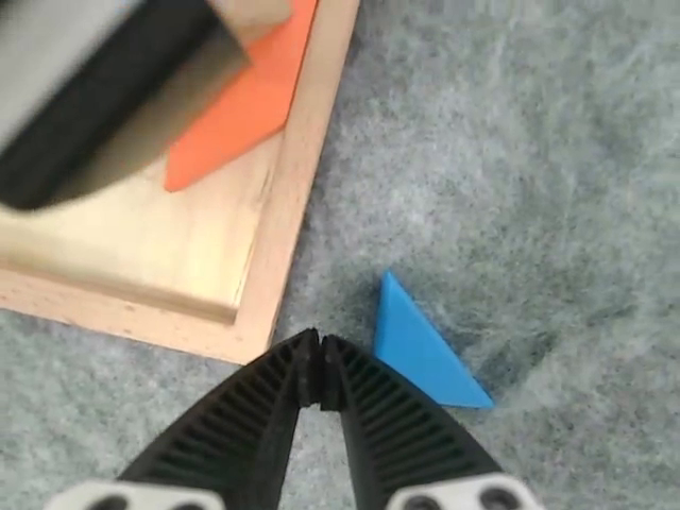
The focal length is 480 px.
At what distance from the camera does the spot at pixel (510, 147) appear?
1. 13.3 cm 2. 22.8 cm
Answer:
1.
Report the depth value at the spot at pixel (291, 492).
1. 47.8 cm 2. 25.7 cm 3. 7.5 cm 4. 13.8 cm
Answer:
4.
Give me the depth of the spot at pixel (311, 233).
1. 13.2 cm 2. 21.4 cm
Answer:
1.
